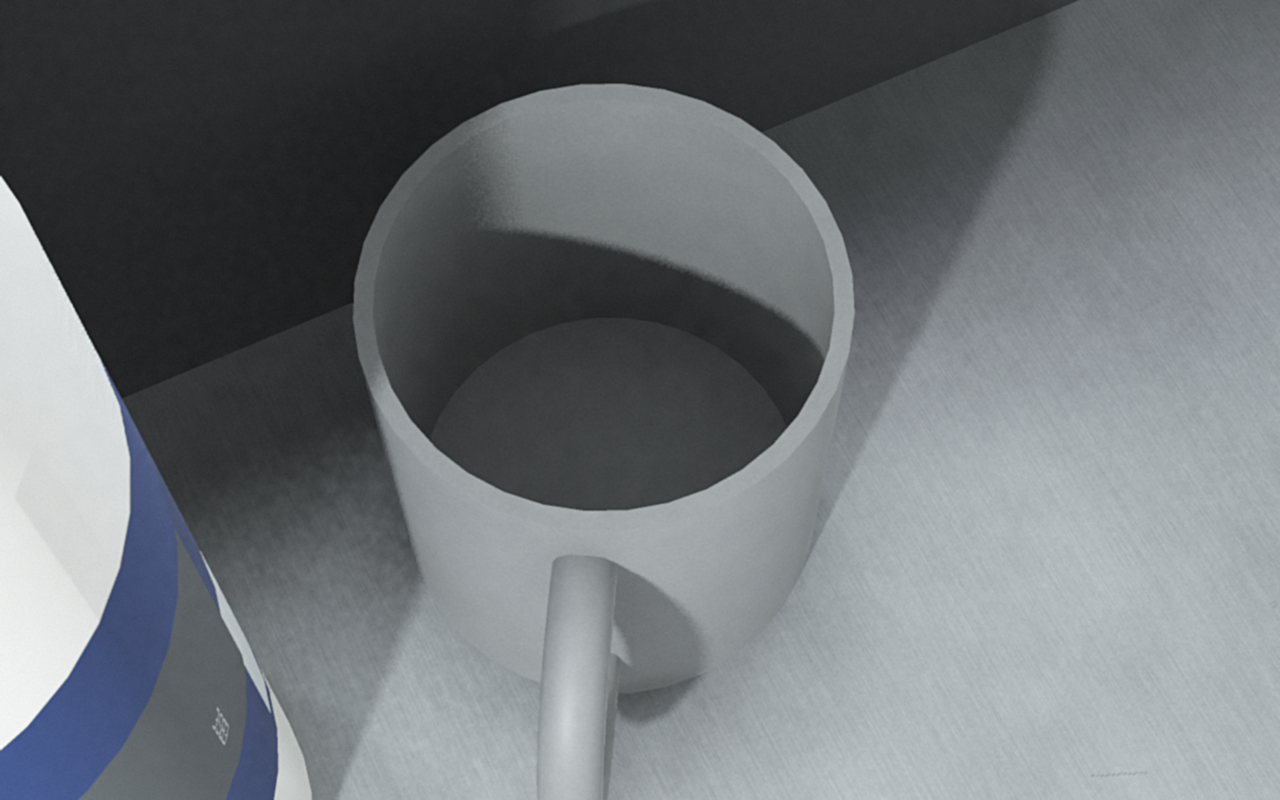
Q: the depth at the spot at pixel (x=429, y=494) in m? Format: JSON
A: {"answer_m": 0.333}
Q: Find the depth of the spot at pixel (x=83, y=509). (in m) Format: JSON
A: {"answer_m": 0.226}
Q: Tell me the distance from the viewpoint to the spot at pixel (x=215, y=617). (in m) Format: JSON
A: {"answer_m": 0.297}
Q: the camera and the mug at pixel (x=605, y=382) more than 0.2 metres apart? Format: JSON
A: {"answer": true}
